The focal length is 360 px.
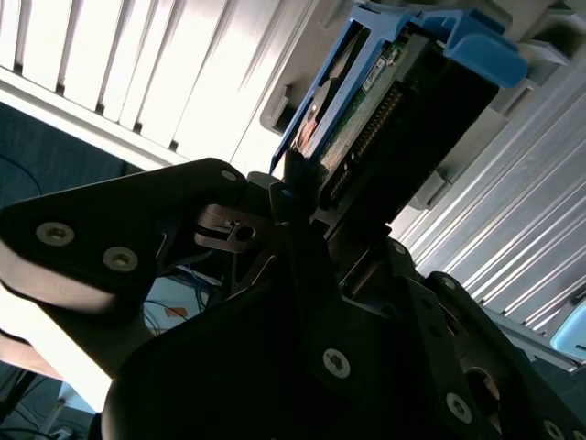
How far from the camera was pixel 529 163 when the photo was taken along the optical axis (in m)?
0.377

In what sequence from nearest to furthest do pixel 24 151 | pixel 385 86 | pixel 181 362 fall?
pixel 181 362, pixel 385 86, pixel 24 151

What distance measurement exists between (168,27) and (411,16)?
277 millimetres

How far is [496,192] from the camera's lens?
395 millimetres

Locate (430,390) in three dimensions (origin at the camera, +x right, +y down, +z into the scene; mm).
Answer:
(27, 34, 71)

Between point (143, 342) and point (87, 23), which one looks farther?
point (87, 23)

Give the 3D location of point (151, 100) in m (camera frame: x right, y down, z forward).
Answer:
(-0.139, -0.116, 0.357)

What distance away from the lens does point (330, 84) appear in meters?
0.171

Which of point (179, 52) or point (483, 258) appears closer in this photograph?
point (179, 52)

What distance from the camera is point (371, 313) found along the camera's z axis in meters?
0.091

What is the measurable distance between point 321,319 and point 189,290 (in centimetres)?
141.5

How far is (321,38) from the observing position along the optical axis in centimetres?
31.3

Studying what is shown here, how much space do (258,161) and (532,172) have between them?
0.958ft

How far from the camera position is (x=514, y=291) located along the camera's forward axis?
469 millimetres

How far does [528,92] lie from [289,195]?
0.978ft

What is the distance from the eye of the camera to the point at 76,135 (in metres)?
0.375

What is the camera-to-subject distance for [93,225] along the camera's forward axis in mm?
78

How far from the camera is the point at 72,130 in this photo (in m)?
0.372

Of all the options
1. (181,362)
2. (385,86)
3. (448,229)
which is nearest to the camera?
(181,362)

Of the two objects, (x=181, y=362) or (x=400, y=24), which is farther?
(x=400, y=24)

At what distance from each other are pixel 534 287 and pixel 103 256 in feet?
1.745

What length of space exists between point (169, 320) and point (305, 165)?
1505mm

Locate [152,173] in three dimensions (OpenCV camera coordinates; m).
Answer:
(-0.039, -0.012, 0.100)
